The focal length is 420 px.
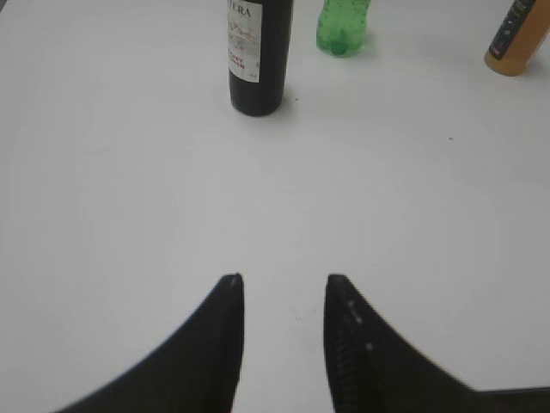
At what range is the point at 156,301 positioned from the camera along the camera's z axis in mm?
323

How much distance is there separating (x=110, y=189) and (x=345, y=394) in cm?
34.2

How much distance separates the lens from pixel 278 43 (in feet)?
1.289

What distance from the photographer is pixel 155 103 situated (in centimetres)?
46.4

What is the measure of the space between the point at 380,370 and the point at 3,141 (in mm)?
447

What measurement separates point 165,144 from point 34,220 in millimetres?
134

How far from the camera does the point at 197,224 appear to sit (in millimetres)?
370

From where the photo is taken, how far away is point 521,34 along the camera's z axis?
50.9cm

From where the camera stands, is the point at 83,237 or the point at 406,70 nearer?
the point at 83,237

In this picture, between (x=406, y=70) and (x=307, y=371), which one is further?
(x=406, y=70)

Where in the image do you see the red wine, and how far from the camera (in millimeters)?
(258, 60), 402 millimeters

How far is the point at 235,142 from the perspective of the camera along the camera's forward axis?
0.437 meters

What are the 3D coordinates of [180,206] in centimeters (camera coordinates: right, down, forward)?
(-8.7, 1.2, 38.0)

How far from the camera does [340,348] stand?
9.5 cm

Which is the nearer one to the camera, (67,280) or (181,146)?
(67,280)

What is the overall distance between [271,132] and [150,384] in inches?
15.60

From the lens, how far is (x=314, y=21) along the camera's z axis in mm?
601

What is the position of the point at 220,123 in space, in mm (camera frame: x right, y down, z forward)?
(-62, -76, 453)
